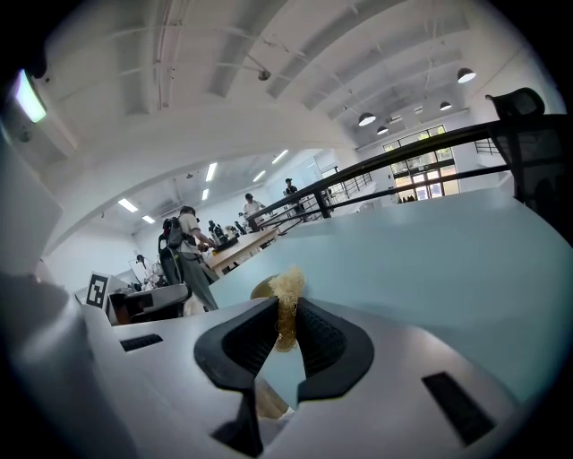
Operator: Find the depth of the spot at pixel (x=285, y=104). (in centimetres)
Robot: Maybe 301.5 cm.
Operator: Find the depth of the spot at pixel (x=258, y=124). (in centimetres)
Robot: Maybe 258.8 cm.
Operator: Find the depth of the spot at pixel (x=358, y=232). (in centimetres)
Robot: Maybe 51.4 cm.
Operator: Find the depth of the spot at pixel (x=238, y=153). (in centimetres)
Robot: Maybe 237.3 cm.
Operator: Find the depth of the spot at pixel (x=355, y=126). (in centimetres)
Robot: Maybe 485.6 cm.
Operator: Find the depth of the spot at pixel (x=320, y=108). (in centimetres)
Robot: Maybe 364.1 cm.
